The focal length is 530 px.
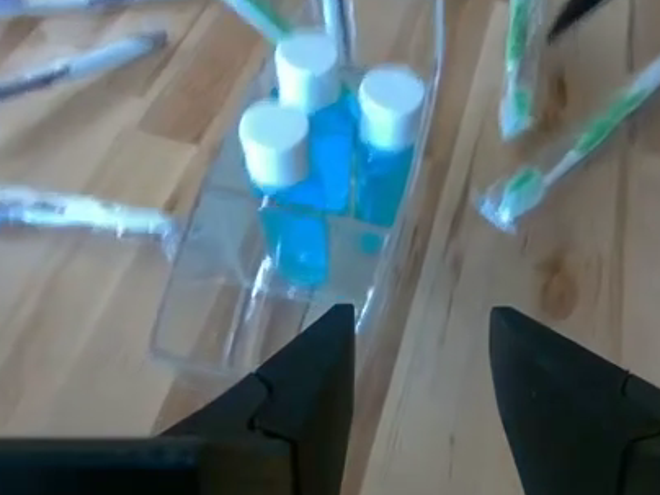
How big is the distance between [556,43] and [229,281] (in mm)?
251

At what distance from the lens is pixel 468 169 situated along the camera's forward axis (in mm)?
279

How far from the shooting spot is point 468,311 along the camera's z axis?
0.790 ft

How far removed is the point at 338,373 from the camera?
82 mm

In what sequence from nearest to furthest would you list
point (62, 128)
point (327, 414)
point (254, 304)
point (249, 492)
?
point (249, 492) < point (327, 414) < point (254, 304) < point (62, 128)

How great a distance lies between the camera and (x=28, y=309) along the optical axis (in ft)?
0.814

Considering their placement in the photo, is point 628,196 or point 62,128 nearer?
point 628,196

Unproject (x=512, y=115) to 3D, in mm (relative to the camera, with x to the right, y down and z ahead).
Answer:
(99, -72, 281)

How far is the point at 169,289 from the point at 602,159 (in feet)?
0.774

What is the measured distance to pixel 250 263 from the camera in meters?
0.256

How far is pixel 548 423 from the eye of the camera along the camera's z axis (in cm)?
7.5

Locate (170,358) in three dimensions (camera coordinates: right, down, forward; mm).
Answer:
(-68, 48, 235)

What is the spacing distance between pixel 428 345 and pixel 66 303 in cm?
16.6

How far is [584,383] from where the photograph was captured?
6.9 centimetres

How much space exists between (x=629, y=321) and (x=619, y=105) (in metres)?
0.130

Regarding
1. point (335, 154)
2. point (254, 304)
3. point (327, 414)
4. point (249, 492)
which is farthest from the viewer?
point (254, 304)

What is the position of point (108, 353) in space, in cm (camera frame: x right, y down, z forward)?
(-9.6, 4.6, 23.7)

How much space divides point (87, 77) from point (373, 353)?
0.230 m

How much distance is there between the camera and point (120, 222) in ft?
0.848

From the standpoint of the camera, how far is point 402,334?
0.237m

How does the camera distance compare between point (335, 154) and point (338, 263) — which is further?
point (338, 263)

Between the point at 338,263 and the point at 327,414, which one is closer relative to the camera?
the point at 327,414
